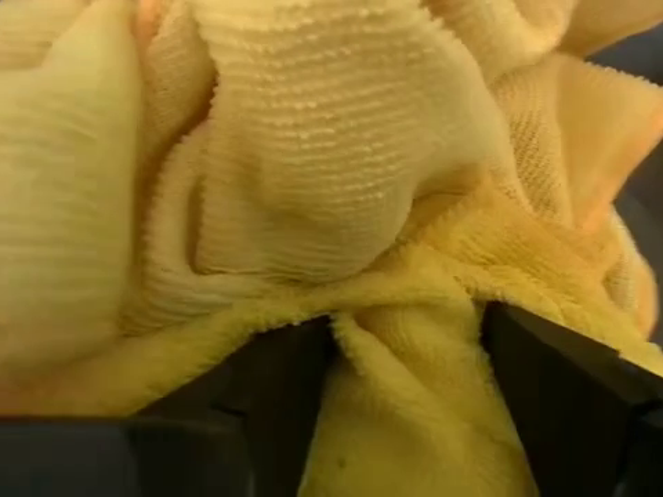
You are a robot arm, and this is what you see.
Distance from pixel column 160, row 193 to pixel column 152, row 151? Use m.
0.008 m
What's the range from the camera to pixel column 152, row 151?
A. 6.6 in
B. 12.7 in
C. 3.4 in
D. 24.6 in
C.
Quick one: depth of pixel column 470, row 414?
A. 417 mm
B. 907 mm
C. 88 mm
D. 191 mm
C.
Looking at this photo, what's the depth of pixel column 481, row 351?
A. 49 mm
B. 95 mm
B.
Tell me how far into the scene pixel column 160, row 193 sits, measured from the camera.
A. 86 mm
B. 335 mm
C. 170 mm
A.
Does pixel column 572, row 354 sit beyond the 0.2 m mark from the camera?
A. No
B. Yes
A.
